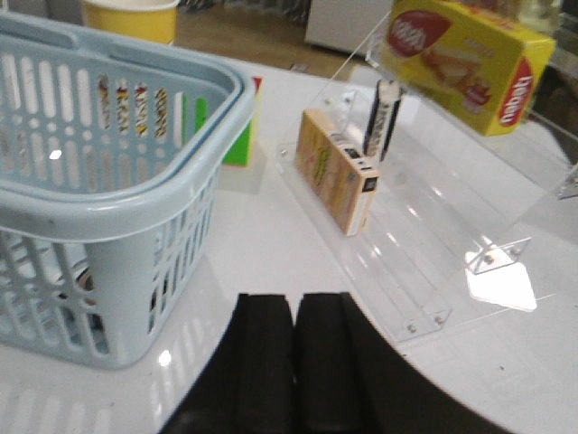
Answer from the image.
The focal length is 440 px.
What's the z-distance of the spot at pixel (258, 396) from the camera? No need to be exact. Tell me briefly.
Its depth is about 8 cm.

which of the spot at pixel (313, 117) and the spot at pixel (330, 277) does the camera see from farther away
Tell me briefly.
I'd go with the spot at pixel (313, 117).

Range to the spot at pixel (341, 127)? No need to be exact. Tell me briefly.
It's about 54 cm away.

